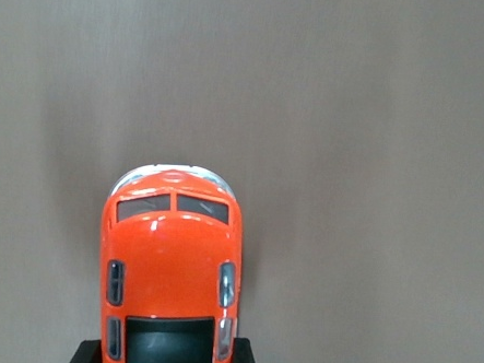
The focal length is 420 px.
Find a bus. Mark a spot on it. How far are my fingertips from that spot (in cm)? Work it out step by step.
Where the fingertips would meet: pixel (165, 361), depth ≈ 16.4 cm
Bus: pixel (170, 261), depth ≈ 12.2 cm
Ahead = object depth - fingertip depth = 12.2 - 16.4 = -4.2 cm
Right of the fingertips ≈ 0.4 cm
Down from the fingertips ≈ -4.5 cm
Total distance = √(ahead² + right² + down²) = √((-4.2)² + 0.4² + (-4.5)²) = 6.2 cm
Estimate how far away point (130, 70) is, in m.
0.164
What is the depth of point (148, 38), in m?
0.163
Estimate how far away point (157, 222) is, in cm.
12.1
